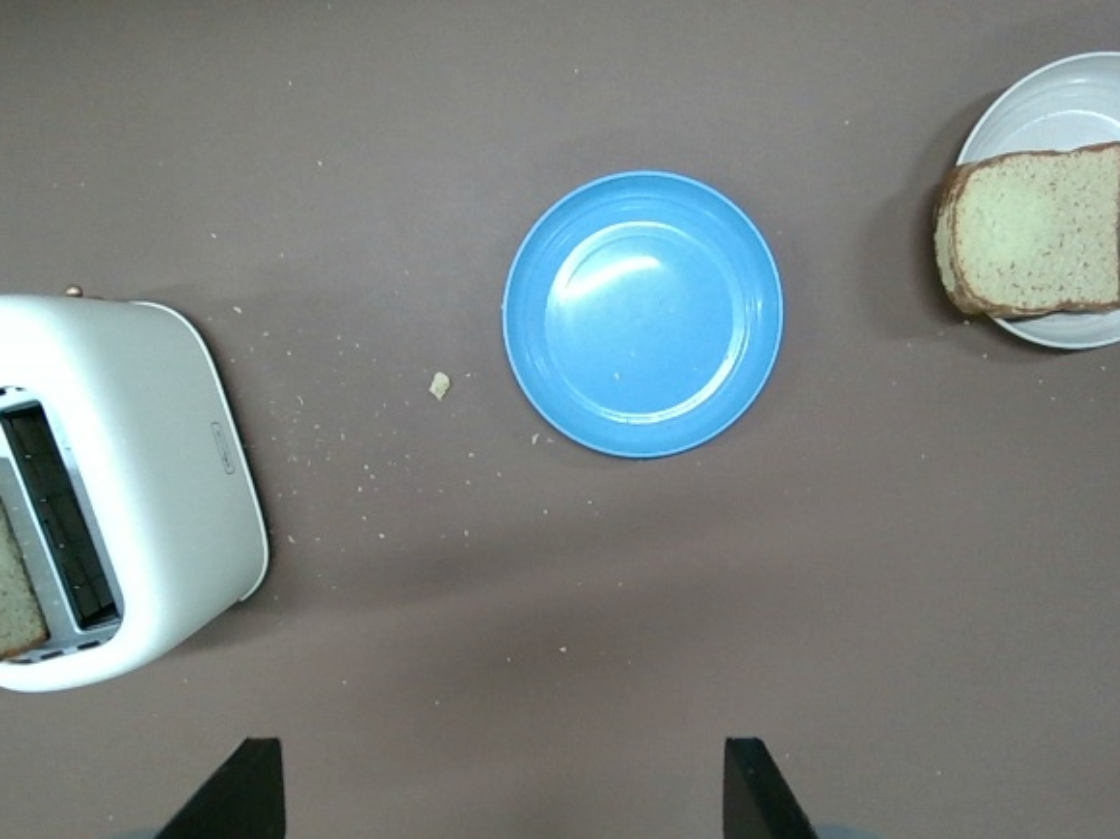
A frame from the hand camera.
Which is narrower when measured in real life, the bread slice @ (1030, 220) or the blue plate @ (644, 294)?
The bread slice.
Using the wrist camera's axes, express the position of the bread slice @ (1030, 220) relative to the blue plate @ (644, 294) as left/right, up/down and forward/back distances. (Unit: cm)
26.0 centimetres right, then 4.4 centimetres up, then 3.1 centimetres back.
Which way across the photo must the blue plate @ (644, 294) be dragged so that it reaches the toaster? Answer right or left.
Left.
with the toaster as reference, is the bread slice up or down in the image
Up.
